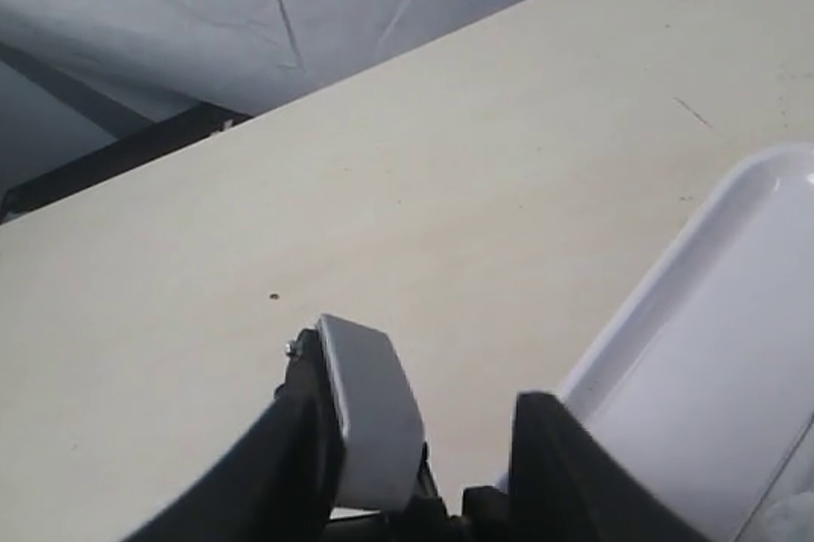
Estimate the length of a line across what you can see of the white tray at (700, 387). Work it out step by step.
Actual span ≈ 15.5 cm
Edge pixels: (734, 172), (734, 539)
Span in pixels = 539 − 172 = 367 px
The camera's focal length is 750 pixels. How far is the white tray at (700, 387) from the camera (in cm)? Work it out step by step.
Distance from the camera = focal length × actual span ÷ span in pixels = 750 × 15.5 ÷ 367 = 31.7 cm
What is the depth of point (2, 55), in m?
1.068
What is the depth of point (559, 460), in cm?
9.3
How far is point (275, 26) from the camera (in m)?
0.722
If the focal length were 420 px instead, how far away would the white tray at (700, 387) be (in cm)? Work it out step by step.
Distance from the camera = focal length × actual span ÷ span in pixels = 420 × 15.5 ÷ 367 = 17.7 cm
